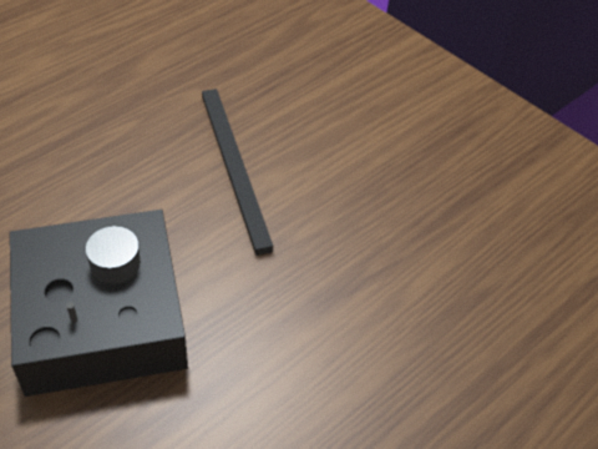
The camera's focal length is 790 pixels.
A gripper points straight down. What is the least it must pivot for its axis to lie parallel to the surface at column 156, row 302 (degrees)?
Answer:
about 90°
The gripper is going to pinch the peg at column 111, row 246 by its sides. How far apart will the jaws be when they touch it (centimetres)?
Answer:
about 3.7 cm
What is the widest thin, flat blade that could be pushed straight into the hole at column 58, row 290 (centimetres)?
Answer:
about 2.1 cm
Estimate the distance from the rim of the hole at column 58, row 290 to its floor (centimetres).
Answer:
about 0.7 cm
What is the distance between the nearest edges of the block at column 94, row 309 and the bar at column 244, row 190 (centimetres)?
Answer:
about 6.7 cm
